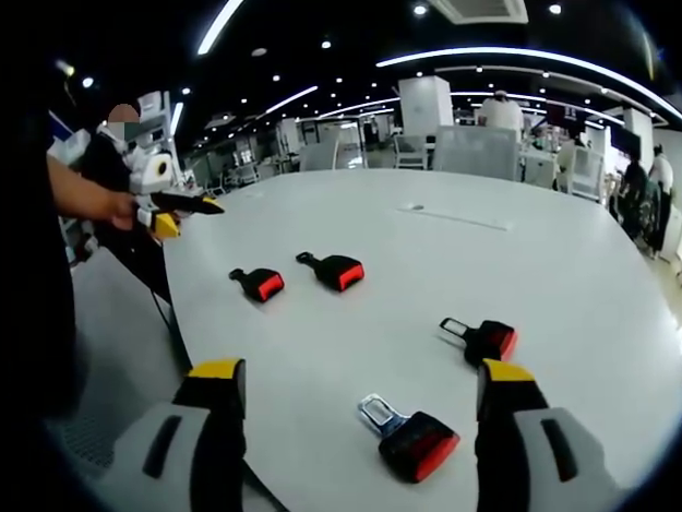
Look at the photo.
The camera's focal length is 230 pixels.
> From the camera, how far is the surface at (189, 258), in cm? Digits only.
55.5
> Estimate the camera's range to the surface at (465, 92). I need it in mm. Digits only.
4331
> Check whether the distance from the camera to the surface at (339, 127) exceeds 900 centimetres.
nope
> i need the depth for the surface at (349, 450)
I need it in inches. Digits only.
5.4
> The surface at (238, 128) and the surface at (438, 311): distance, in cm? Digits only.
758.9
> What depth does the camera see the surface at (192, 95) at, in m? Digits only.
3.118
